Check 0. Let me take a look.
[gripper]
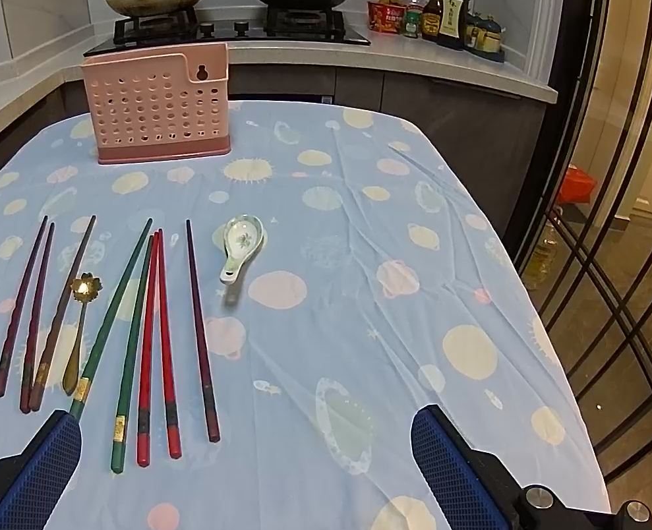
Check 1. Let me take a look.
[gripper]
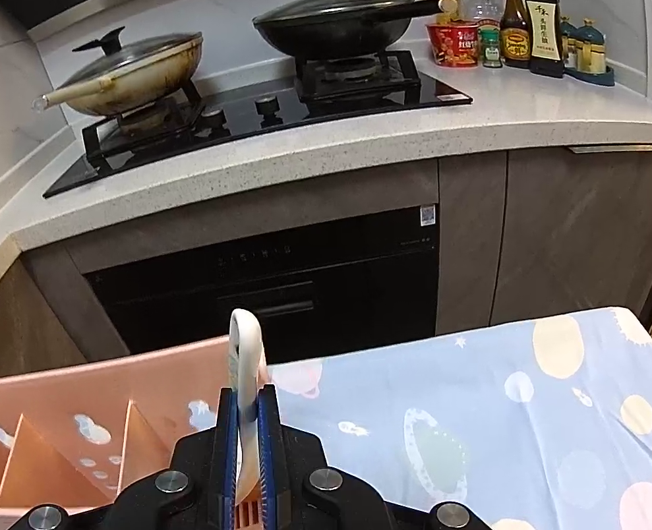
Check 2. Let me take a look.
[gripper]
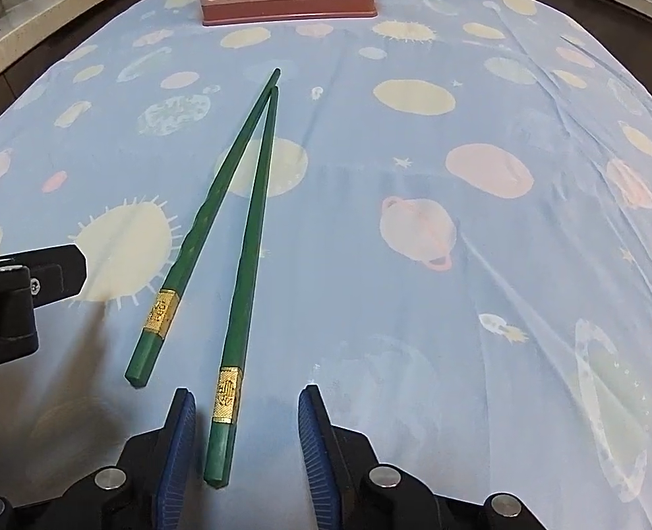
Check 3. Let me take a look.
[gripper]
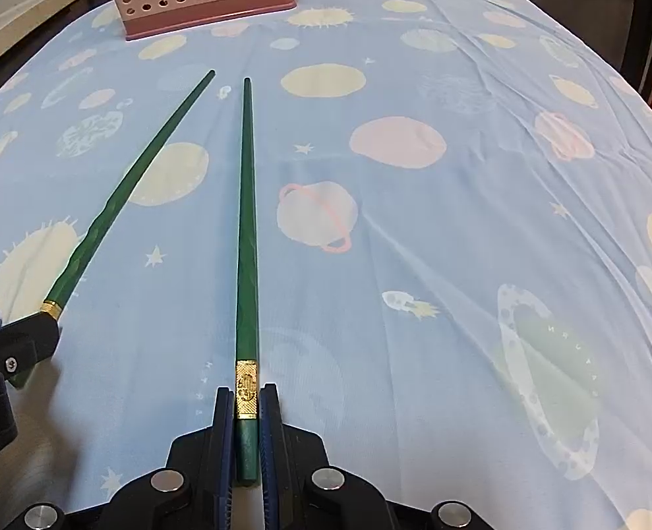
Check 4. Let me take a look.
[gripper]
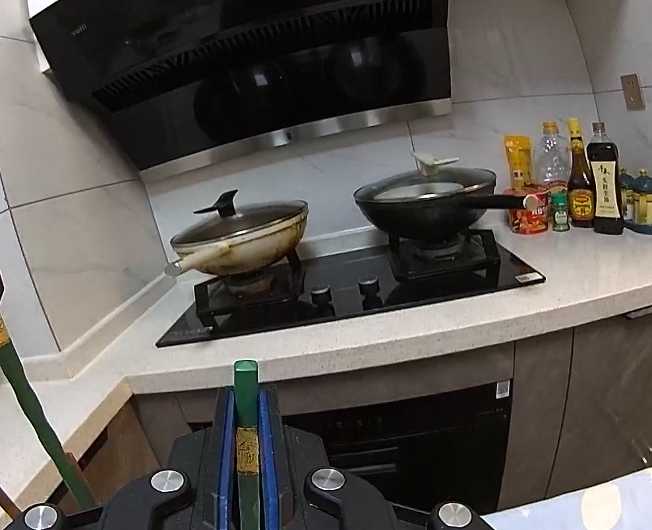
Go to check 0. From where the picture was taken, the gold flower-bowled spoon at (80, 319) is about 29.1 cm away.
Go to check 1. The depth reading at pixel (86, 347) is 69.4 cm.
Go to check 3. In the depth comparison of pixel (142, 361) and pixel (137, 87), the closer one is pixel (142, 361).
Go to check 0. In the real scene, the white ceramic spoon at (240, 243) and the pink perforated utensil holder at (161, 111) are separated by 22.8 cm, point to point.
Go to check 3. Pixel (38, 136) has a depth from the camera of 24.3 cm.
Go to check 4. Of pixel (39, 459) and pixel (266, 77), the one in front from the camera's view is pixel (39, 459).
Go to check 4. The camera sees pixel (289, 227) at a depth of 83.6 cm.
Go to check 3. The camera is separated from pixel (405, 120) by 21.3 cm.
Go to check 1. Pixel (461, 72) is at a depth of 81.8 cm.
